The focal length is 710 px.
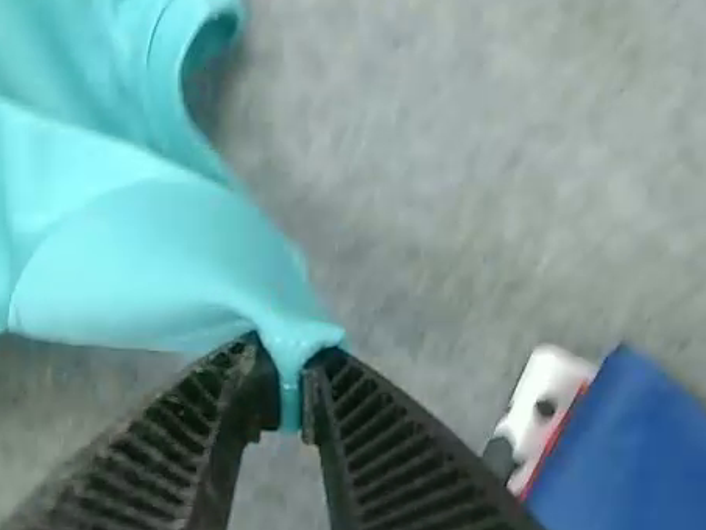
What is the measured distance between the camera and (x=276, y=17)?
0.900ft

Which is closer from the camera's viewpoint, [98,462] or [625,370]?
[98,462]

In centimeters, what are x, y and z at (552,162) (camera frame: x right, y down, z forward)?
(8.1, -4.2, 29.3)

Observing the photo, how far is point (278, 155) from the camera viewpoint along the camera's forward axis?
10.66 inches

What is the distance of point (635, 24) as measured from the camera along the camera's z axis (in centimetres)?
30.3

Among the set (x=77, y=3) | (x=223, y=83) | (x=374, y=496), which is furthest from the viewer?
(x=223, y=83)

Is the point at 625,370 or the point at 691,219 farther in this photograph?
the point at 691,219

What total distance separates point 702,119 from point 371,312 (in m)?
0.165

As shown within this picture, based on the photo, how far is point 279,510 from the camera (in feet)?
0.864

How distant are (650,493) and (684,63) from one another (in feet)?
0.596

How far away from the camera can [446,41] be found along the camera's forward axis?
0.287 meters

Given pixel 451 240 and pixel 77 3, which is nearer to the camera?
pixel 77 3

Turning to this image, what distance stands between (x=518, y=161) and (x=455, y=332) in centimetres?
7.4

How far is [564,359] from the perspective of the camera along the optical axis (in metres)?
0.276

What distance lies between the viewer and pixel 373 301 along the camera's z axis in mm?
275

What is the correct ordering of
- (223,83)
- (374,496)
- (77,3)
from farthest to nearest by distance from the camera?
(223,83)
(77,3)
(374,496)

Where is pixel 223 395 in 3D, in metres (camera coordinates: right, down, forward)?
(-0.021, 0.021, 0.114)

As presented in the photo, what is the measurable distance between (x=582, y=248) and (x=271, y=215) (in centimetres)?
12.7

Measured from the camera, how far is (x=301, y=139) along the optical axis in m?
0.273

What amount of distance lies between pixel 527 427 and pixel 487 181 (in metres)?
0.096

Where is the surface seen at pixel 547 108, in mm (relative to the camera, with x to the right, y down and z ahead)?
(80, -64, 294)

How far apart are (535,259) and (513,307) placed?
0.022 metres

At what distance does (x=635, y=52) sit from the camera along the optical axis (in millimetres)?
303
